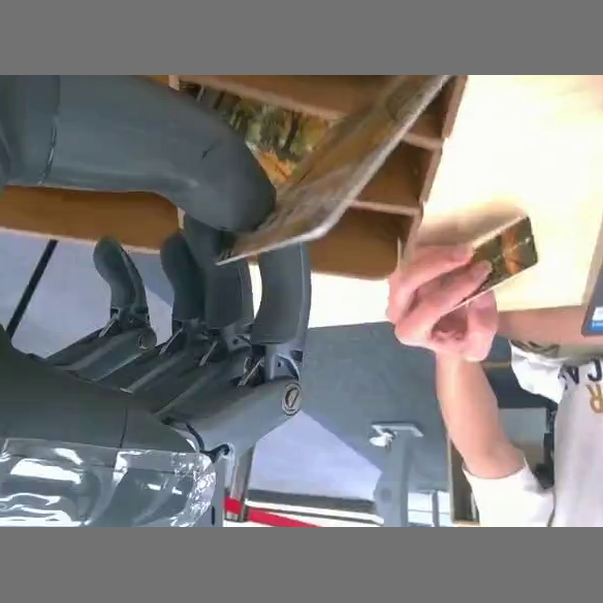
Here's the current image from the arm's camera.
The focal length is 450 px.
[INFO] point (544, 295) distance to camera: 43.8cm
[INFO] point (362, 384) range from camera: 276.6cm
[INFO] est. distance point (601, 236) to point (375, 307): 20.2cm
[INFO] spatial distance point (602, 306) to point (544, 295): 4.6cm
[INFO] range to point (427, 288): 36.4cm
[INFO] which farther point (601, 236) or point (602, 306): point (602, 306)
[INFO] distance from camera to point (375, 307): 47.8cm
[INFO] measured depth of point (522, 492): 61.0cm
